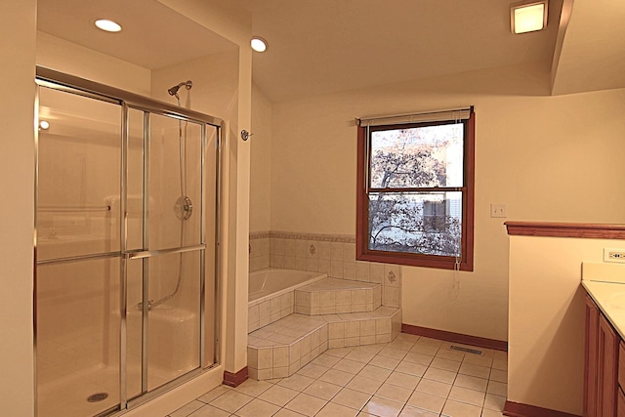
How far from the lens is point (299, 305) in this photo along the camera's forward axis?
3578 millimetres

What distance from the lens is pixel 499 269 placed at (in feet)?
11.0

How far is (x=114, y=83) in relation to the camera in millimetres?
2779

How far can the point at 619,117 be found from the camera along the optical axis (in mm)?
2949

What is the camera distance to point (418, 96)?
3680mm

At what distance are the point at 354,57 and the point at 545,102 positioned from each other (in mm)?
1596

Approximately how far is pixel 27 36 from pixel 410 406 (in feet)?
8.76

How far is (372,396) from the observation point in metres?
2.56

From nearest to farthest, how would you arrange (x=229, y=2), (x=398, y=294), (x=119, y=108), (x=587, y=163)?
(x=119, y=108) < (x=229, y=2) < (x=587, y=163) < (x=398, y=294)

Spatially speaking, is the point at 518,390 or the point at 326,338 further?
the point at 326,338

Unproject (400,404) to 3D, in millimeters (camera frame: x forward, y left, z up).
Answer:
(2453, -545, -1211)

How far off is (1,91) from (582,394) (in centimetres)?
305

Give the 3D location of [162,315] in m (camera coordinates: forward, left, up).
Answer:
(2.42, 0.91, -0.65)

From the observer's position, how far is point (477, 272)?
11.3 ft

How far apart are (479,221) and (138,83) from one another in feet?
9.66

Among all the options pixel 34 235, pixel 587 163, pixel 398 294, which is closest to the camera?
pixel 34 235

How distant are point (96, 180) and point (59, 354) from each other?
1.01 meters

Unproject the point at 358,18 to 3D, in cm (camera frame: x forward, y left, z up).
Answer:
(293, -34, 140)

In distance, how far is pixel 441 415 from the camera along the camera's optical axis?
2.33 metres

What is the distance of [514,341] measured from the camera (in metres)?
2.31

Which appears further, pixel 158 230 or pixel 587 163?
pixel 587 163

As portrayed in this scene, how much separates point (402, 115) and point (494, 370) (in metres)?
2.26

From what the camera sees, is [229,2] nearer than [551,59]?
Yes
